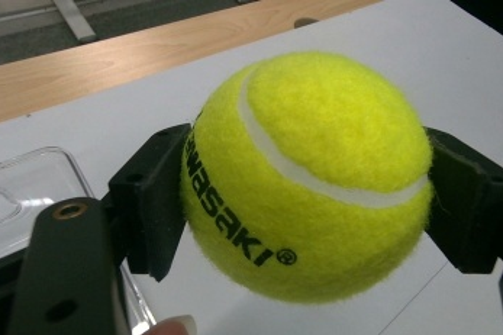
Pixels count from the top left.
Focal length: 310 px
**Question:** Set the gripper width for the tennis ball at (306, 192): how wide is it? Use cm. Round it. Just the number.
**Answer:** 7

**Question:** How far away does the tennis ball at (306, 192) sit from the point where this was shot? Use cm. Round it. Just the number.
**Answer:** 7

